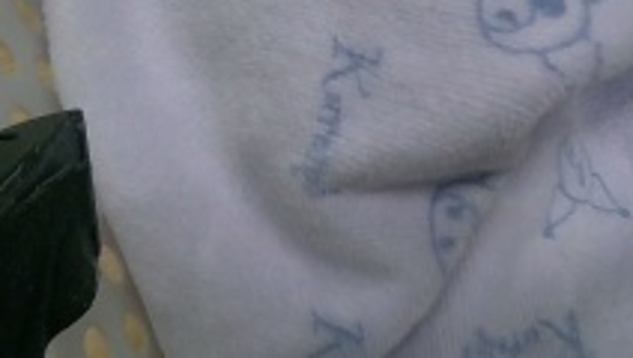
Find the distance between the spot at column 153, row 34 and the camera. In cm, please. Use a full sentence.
The z-distance from the camera to the spot at column 153, row 34 is 12.9 centimeters.
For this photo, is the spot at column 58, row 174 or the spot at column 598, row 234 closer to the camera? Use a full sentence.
Weighing the spot at column 58, row 174 against the spot at column 598, row 234 for camera distance, the nearer is the spot at column 58, row 174.
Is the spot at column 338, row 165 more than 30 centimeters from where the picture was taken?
no
